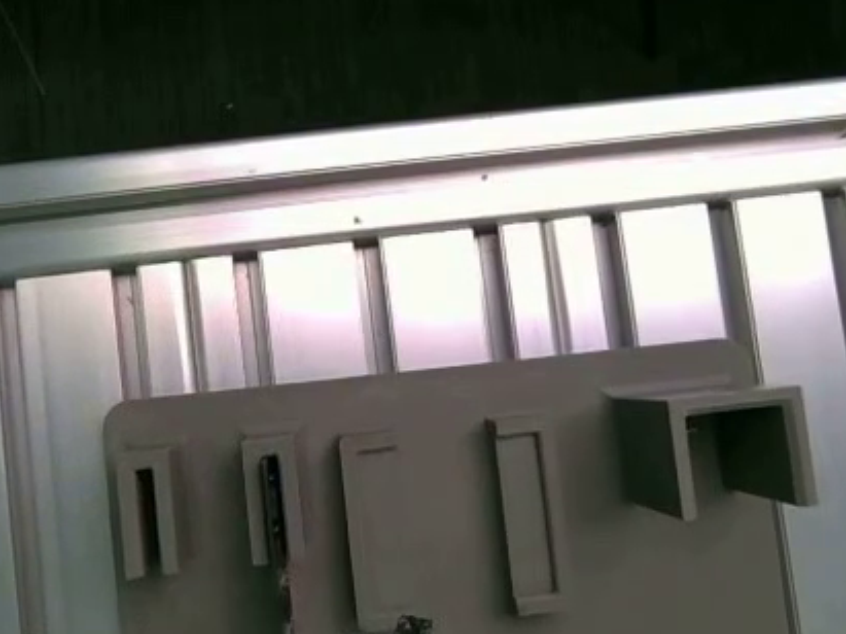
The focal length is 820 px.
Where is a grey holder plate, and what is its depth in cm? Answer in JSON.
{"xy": [565, 507], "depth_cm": 25.5}
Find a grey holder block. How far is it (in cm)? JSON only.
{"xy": [752, 433], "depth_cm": 23.8}
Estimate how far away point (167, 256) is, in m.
0.264
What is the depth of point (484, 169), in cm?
26.9
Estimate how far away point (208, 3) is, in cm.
108.9
